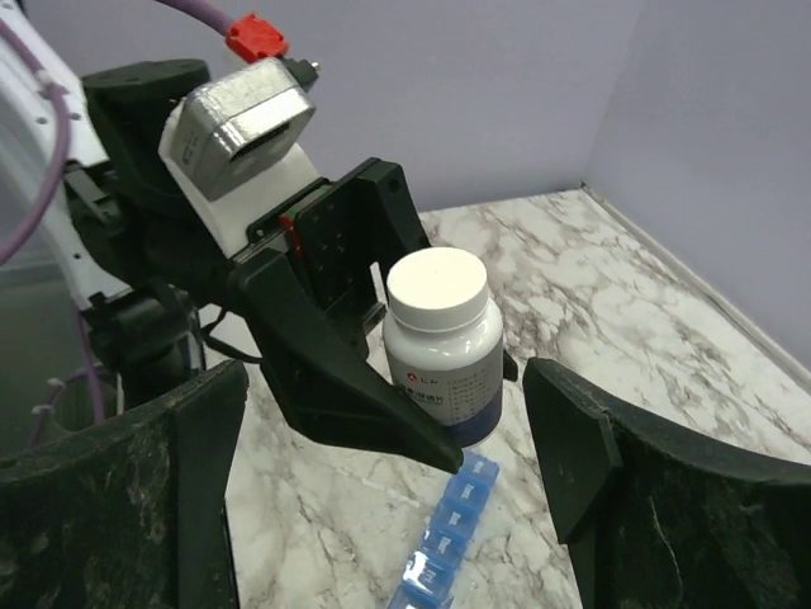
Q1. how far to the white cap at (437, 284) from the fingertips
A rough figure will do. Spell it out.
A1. Five centimetres.

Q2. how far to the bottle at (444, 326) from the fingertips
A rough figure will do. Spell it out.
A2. Four centimetres.

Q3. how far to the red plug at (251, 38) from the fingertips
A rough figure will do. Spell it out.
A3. Thirteen centimetres.

